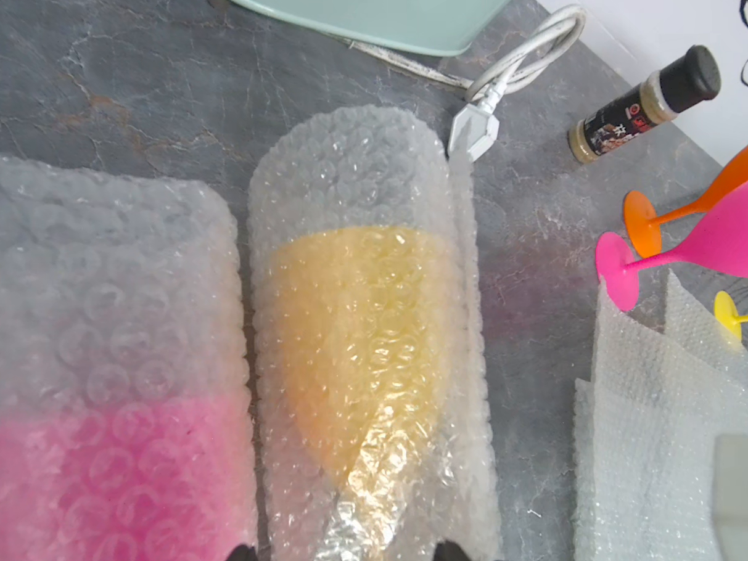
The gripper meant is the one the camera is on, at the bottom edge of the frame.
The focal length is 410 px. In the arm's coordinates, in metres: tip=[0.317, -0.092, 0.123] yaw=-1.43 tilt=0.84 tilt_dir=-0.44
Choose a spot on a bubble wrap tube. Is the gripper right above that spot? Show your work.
Bubble wrap tube: pixel (362, 214)
Where the gripper would land: (214, 489)
Error right in the picture ~ 0.029 m
Error up in the picture ~ 0.101 m
Picture right, in the arm's axes = (cos(yaw), sin(yaw)) = (cos(-1.43), sin(-1.43)) = (0.140, -0.990)
Picture up, in the arm's axes = (-sin(yaw), cos(yaw)) = (0.990, 0.140)
Move = error right * picture right + error up * picture up = 0.029 * (0.140, -0.990) + 0.101 * (0.990, 0.140) = (0.104, -0.015) m
Goal = tip + move = (0.317, -0.092) + (0.104, -0.015) = (0.421, -0.107) m
Length of the move = sqrt(0.104**2 + (-0.015)**2) = 0.105 m
Lined up (within 0.02 m)? 0.105 >= 0.02, so no
